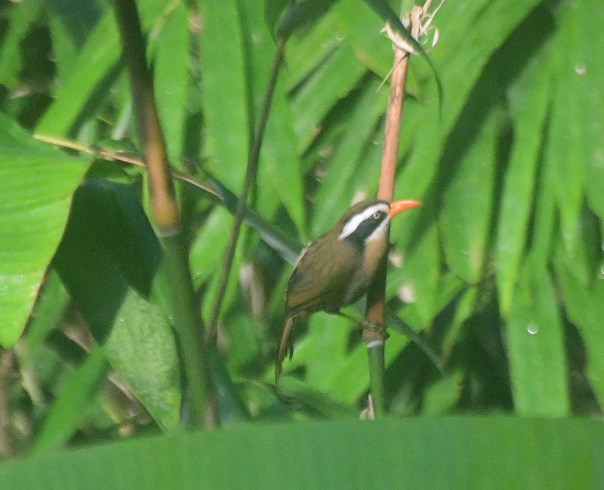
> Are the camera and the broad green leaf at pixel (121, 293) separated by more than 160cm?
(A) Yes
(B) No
(B)
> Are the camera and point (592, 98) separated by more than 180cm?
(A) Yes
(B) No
(B)
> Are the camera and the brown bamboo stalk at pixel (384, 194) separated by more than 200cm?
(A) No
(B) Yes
(A)
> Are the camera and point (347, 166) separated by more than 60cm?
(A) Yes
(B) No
(A)
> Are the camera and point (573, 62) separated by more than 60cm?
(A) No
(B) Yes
(B)
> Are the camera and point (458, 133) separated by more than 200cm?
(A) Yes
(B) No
(B)
